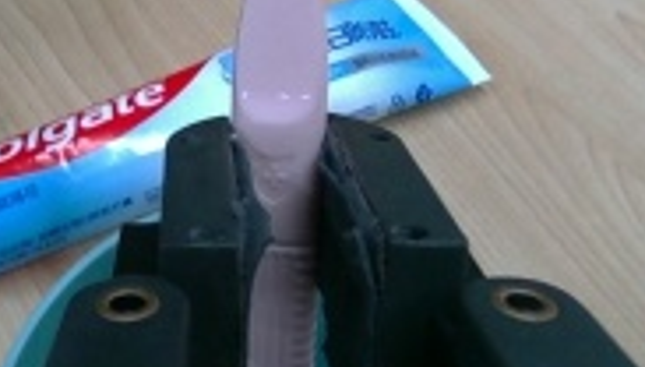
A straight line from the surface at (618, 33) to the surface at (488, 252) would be 0.112 meters long.
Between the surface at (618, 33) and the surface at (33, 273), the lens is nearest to the surface at (33, 273).
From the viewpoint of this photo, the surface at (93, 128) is 0.232 meters away.
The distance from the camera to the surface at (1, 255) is 0.219 meters.
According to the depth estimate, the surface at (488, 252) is 0.247 meters from the camera.
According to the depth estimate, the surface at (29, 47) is 0.296 meters from the camera.
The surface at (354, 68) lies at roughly 0.265 meters from the camera.
